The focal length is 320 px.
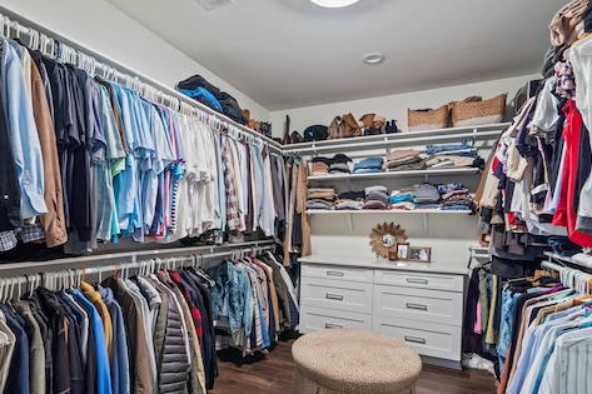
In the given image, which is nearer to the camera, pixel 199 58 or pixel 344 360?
pixel 344 360

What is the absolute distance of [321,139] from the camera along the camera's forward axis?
3611 millimetres

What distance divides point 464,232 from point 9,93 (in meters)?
3.44

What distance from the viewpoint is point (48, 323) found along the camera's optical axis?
1.26 meters

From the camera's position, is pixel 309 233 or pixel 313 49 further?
pixel 309 233

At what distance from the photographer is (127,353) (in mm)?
1492

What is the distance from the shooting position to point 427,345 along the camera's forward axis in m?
2.73

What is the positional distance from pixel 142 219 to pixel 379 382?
144cm

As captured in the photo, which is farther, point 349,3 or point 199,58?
point 199,58

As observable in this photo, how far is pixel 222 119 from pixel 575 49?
205 cm

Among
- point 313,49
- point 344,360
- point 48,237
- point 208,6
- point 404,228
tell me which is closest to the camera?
point 48,237

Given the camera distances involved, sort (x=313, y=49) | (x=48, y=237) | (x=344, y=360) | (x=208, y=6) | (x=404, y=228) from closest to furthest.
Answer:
(x=48, y=237)
(x=344, y=360)
(x=208, y=6)
(x=313, y=49)
(x=404, y=228)

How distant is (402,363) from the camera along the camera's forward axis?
1733 millimetres

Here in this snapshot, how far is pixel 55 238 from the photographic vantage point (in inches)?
47.0

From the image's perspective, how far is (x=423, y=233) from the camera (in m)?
3.33

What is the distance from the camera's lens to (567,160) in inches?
47.3

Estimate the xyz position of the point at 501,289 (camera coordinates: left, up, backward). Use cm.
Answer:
(-145, -66, -241)

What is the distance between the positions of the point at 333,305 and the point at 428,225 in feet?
4.09

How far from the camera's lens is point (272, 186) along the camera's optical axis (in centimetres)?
308

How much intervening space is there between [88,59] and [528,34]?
286cm

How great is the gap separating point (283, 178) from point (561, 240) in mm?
2237

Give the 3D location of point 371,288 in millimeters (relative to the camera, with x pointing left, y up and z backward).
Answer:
(-650, -811, -2894)

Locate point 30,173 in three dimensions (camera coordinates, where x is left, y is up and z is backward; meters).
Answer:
(0.96, 0.09, -1.10)
